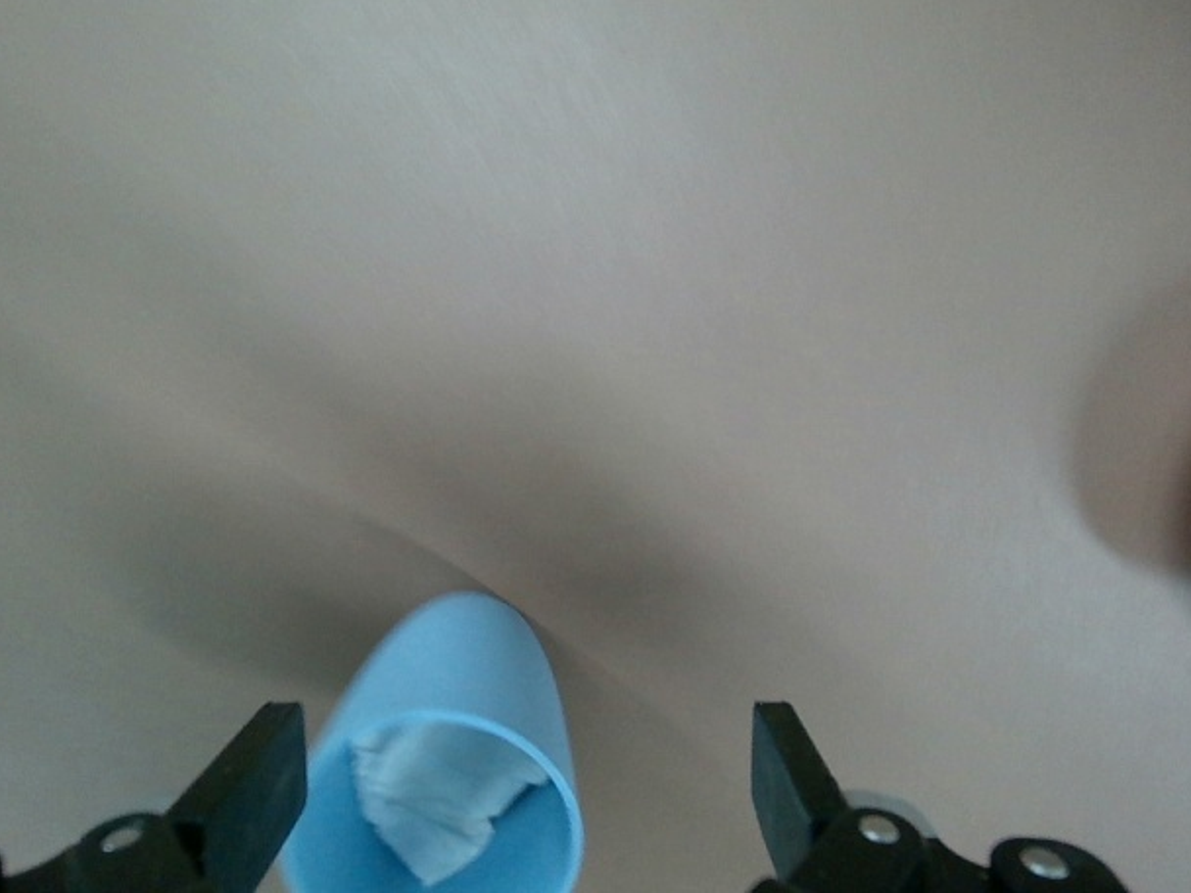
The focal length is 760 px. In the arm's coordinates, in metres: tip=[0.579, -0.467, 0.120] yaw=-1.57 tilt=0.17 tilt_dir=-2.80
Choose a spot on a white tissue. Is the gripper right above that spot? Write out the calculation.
White tissue: pixel (435, 784)
Going straight down, the gripper lands at: (531, 516)
Error right in the image ≈ -0.034 m
Error up in the image ≈ -0.073 m
Image right, in the arm's axes = (cos(yaw), sin(yaw)) = (cos(-1.57), sin(-1.57)) = (0.001, -1.000)
Image up, in the arm's axes = (-sin(yaw), cos(yaw)) = (1.000, 0.001)
Move = error right × image right + error up × image up = -0.034 × (0.001, -1.000) + (-0.073) × (1.000, 0.001) = (-0.073, 0.034) m
Target = tip + move = (0.579, -0.467) + (-0.073, 0.034) = (0.506, -0.433) m
Distance to move = √((-0.073)² + 0.034²) = 0.081 m
Lined up (within 0.02 m)? 0.081 ≥ 0.02, so no
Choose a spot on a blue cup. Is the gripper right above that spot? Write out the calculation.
Blue cup: pixel (461, 662)
Going straight down, the gripper lands at: (531, 516)
Error right in the image ≈ -0.021 m
Error up in the image ≈ -0.022 m
Image right, in the arm's axes = (cos(yaw), sin(yaw)) = (cos(-1.57), sin(-1.57)) = (0.001, -1.000)
Image up, in the arm's axes = (-sin(yaw), cos(yaw)) = (1.000, 0.001)
Move = error right × image right + error up × image up = -0.021 × (0.001, -1.000) + (-0.022) × (1.000, 0.001) = (-0.022, 0.021) m
Target = tip + move = (0.579, -0.467) + (-0.022, 0.021) = (0.557, -0.446) m
Distance to move = √((-0.022)² + 0.021²) = 0.030 m
Lined up (within 0.02 m)? 0.030 ≥ 0.02, so no
